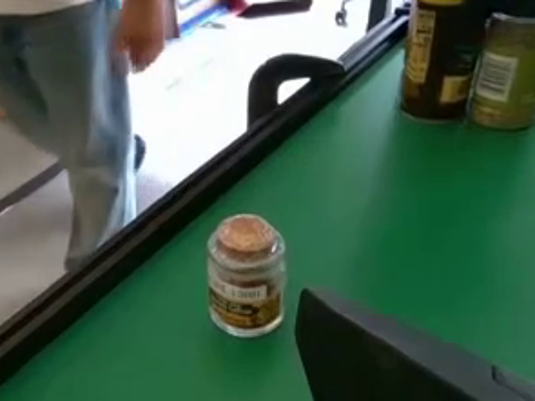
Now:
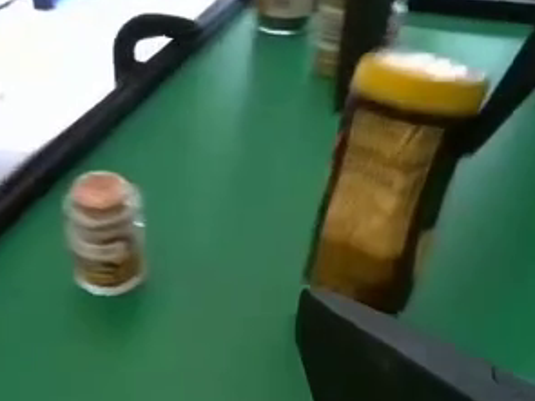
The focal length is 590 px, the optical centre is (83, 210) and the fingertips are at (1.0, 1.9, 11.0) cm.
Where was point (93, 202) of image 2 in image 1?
[238, 244]
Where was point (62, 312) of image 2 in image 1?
[196, 350]
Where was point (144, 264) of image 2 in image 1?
[281, 310]
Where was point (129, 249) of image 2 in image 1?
[269, 294]
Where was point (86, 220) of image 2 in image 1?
[229, 261]
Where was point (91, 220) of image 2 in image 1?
[235, 262]
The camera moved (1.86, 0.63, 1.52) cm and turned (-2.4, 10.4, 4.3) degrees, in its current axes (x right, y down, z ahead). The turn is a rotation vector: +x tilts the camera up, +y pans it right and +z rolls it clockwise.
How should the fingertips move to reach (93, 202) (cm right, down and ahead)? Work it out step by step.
Same point in image 1: (238, 244)
Lens distortion: small
With the camera's turn undone = (238, 244) rotated by (2.4, -10.4, -4.3) degrees = (129, 211)
Shift in x = 129 - 93 = 36 px
Pixels from centre = 129 - 83 = 46 px
Depth = (focal length · move right - pixels from centre · move ahead) / shift = (590 · 1.86 - 46 · 1.52) / 36 = (1097.4 - 69.92) / 36 = 1027.48 / 36 = 28.5 cm
Right of the camera = (x - centre x) · depth / focal length = (93 - 83) · 28.5 / 590 = 0.5 cm
Down from the camera = (y - centre y) · depth / focal length = (202 - 210) · 28.5 / 590 = -0.4 cm
Offset = (right, down, depth) - fingertips = (0.5, -0.4, 28.5) - (1.0, 1.9, 11.0) = (-0.5, -2.3, 17.5) cm
Between the fingers? no
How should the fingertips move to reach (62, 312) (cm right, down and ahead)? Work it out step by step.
Same point in image 1: (196, 350)
Lens distortion: small
With the camera's turn undone = (196, 350) rotated by (2.4, -10.4, -4.3) degrees = (96, 317)
Shift in x = 96 - 62 = 34 px
Pixels from centre = 96 - 83 = 13 px
Depth = (focal length · move right - pixels from centre · move ahead) / shift = (590 · 1.86 - 13 · 1.52) / 34 = (1097.4 - 19.76) / 34 = 1077.64 / 34 = 31.7 cm
Right of the camera = (x - centre x) · depth / focal length = (62 - 83) · 31.7 / 590 = -1.1 cm
Down from the camera = (y - centre y) · depth / focal length = (312 - 210) · 31.7 / 590 = 5.5 cm
Offset = (right, down, depth) - fingertips = (-1.1, 5.5, 31.7) - (1.0, 1.9, 11.0) = (-2.1, 3.6, 20.7) cm
Between the fingers? no
